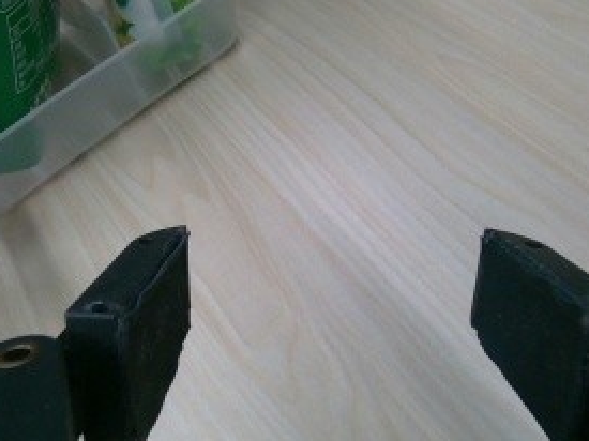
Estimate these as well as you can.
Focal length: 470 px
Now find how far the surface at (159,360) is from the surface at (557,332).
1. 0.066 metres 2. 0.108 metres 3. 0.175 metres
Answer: 1.
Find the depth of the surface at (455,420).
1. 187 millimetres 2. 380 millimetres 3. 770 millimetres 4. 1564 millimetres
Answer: 1.
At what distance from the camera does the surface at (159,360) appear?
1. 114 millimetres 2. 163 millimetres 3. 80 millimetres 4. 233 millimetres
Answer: 3.
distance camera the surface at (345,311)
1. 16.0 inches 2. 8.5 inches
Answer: 2.
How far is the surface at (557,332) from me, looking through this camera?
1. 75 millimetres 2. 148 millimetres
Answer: 1.
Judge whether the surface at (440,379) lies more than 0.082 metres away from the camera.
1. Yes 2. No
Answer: 1.
